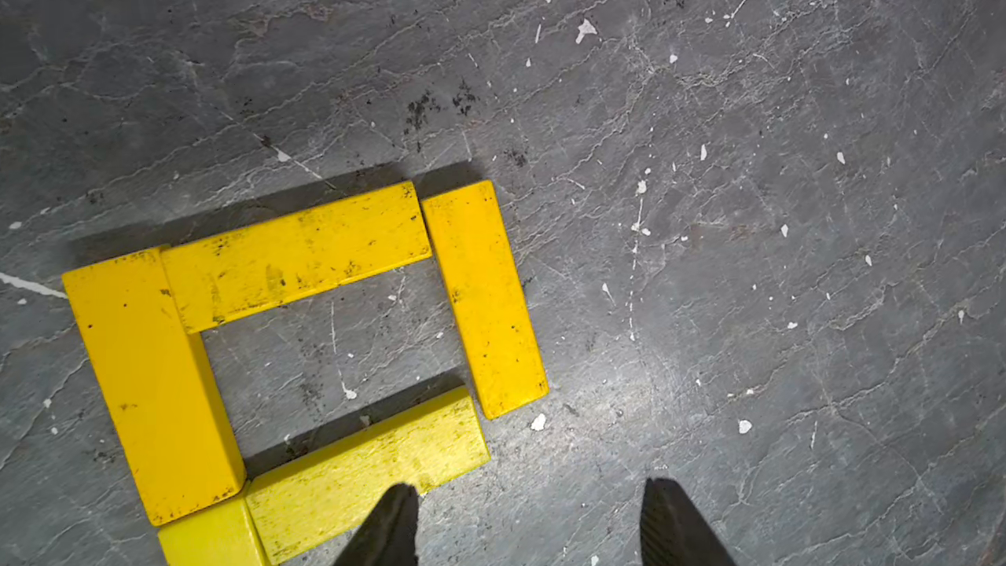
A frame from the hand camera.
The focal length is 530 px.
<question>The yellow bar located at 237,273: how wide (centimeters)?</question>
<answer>2.9 cm</answer>
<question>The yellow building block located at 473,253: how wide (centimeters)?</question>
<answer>2.9 cm</answer>
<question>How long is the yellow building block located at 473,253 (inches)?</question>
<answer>3.5 in</answer>
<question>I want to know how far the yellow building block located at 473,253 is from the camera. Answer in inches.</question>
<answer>8.4 in</answer>
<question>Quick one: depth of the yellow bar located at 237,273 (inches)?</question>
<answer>7.5 in</answer>
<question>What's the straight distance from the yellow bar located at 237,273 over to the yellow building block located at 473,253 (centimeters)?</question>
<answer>8.6 cm</answer>
